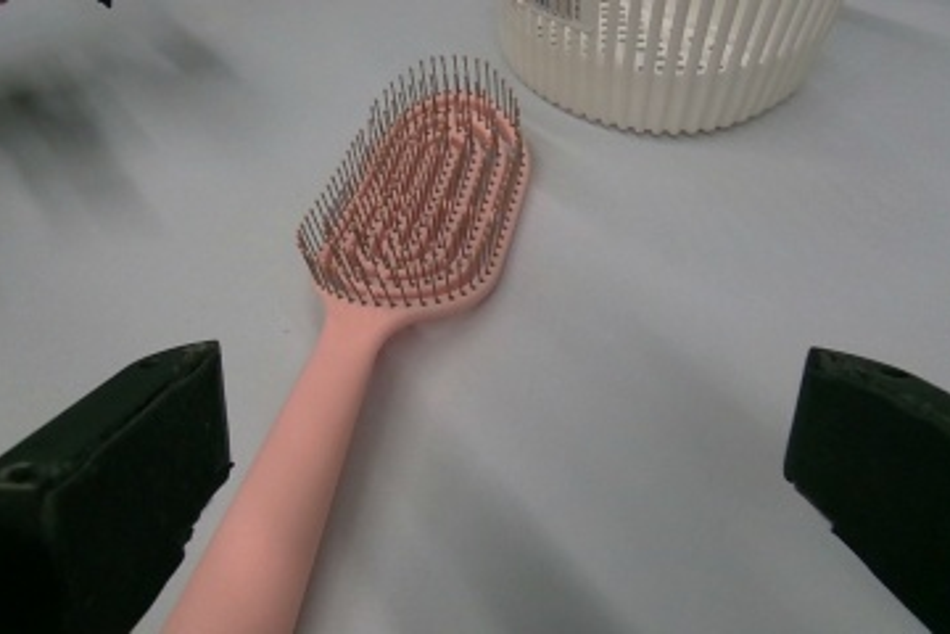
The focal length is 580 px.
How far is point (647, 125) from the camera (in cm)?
24.2
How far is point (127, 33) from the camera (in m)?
0.38
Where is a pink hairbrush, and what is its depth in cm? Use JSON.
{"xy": [407, 228], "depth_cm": 21.6}
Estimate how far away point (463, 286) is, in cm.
19.9
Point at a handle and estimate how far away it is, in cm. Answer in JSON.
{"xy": [244, 593], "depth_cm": 13.5}
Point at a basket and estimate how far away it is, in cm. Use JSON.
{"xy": [661, 67], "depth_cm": 22.0}
